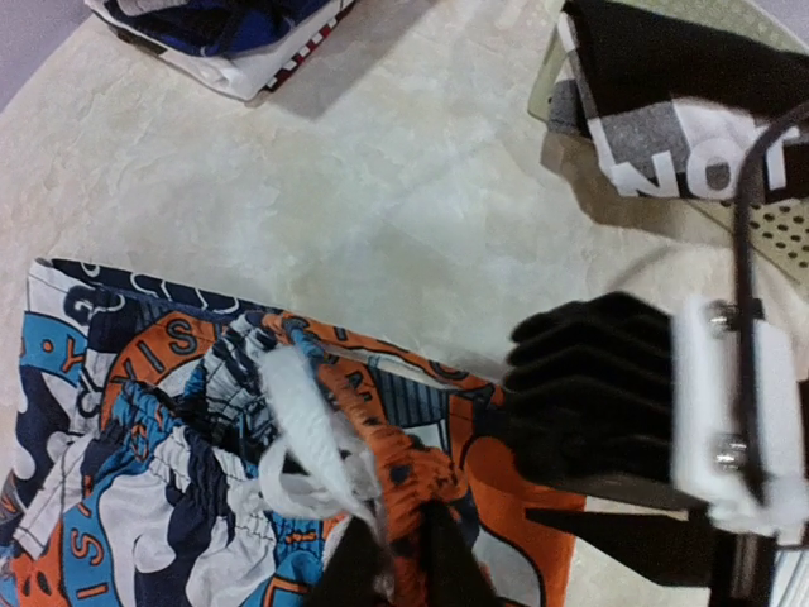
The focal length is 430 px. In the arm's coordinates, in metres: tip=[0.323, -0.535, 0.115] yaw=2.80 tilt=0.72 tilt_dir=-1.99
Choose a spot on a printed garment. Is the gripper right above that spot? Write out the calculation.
Printed garment: at (144, 424)
Spot straight below the gripper: (402, 520)
Error right in the image ~ -0.106 m
Error up in the image ~ 0.017 m
Image right, in the arm's axes = (cos(yaw), sin(yaw)) = (cos(2.80), sin(2.80)) = (-0.942, 0.335)
Image up, in the arm's axes = (-sin(yaw), cos(yaw)) = (-0.335, -0.942)
Move = error right * image right + error up * image up = -0.106 * (-0.942, 0.335) + 0.017 * (-0.335, -0.942) = (0.094, -0.052) m
New position = tip + move = (0.323, -0.535) + (0.094, -0.052) = (0.417, -0.587) m
Length of the move = sqrt(0.094**2 + (-0.052)**2) = 0.107 m
Lined up (within 0.02 m)? 0.107 >= 0.02, so no
